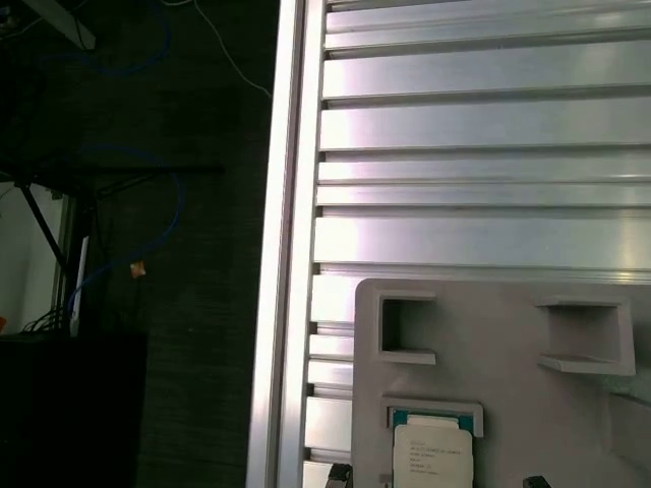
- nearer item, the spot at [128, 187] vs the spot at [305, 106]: The spot at [305, 106].
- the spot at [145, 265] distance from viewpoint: 1.102 meters.
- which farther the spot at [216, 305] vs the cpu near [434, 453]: The spot at [216, 305].
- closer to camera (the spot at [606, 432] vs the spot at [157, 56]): The spot at [606, 432].
